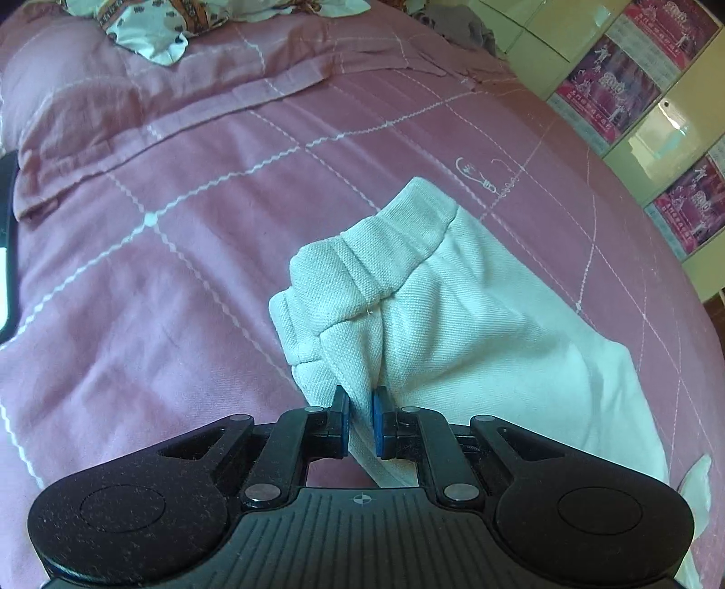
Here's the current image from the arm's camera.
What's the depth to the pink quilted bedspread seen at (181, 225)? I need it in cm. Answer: Around 18.6 cm.
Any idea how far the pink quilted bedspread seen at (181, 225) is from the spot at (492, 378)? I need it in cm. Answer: ~21.9 cm
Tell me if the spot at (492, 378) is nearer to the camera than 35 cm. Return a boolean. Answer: true
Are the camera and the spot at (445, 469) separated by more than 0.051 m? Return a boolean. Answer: true
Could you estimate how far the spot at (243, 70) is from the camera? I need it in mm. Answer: Approximately 270 mm.
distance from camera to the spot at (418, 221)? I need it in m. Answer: 0.209 m from the camera.
